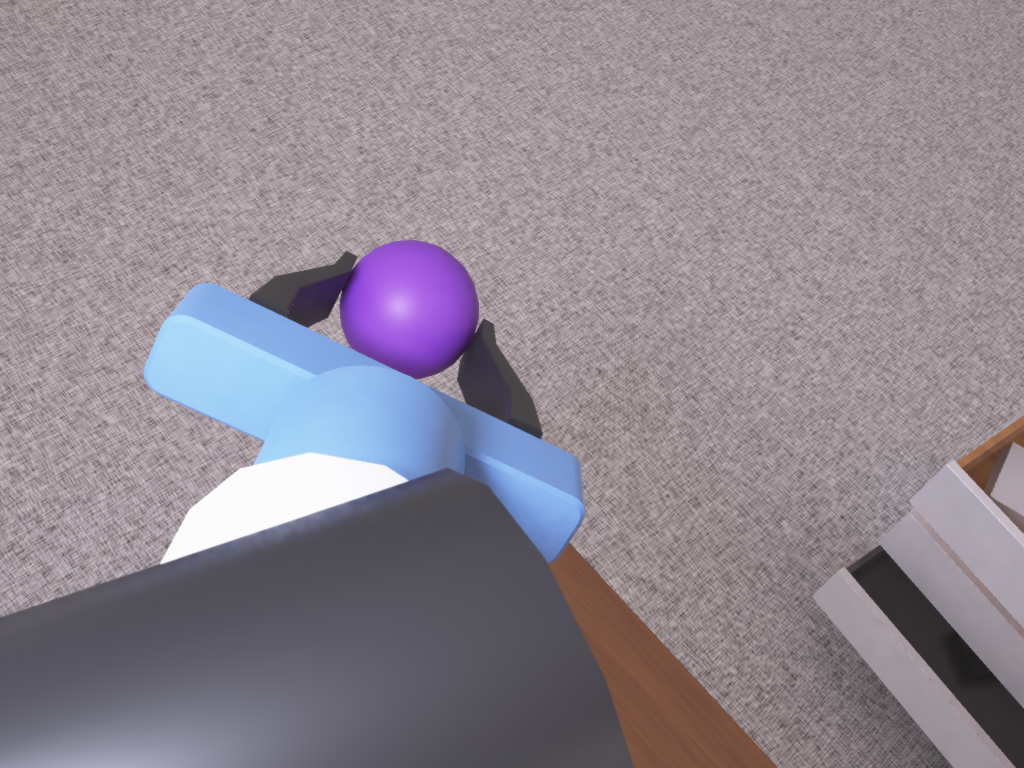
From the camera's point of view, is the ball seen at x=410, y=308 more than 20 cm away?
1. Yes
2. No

1

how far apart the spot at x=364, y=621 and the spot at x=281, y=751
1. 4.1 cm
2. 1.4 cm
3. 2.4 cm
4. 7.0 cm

3

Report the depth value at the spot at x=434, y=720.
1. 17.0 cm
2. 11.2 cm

1

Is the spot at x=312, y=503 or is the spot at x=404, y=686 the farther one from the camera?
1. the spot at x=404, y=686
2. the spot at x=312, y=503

2

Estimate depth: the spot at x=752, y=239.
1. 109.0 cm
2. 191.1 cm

2

